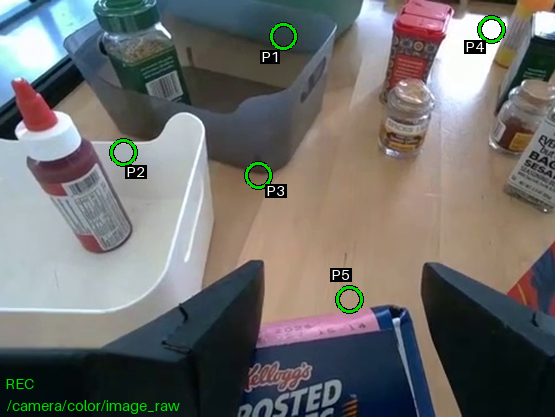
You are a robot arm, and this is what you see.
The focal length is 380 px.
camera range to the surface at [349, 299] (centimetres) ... 25
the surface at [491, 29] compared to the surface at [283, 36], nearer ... surface at [283, 36]
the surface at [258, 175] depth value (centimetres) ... 32
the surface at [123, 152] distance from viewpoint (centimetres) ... 27
